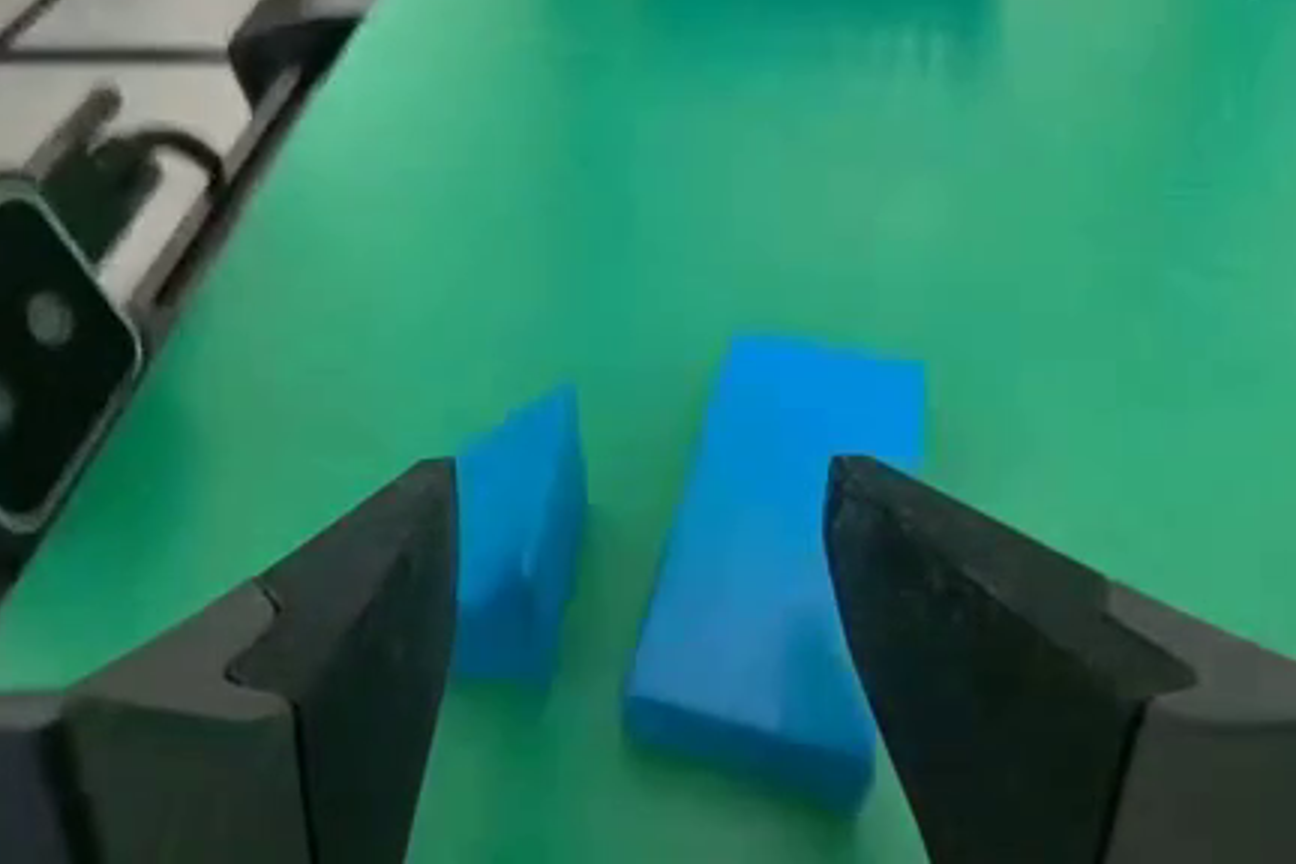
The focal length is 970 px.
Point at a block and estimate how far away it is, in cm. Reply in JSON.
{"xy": [742, 685], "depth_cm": 11.3}
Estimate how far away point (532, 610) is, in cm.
12.2
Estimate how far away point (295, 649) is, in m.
0.06
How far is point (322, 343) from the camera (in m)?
0.18
